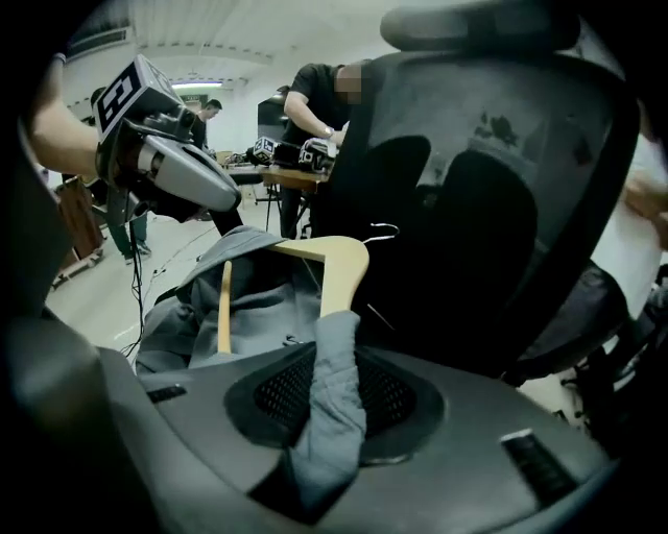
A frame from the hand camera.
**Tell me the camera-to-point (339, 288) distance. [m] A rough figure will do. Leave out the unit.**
0.13

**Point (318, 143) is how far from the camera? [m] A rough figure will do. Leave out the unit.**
0.42

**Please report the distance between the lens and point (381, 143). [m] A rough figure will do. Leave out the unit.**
0.23

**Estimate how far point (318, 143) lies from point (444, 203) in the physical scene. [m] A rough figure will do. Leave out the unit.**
0.44

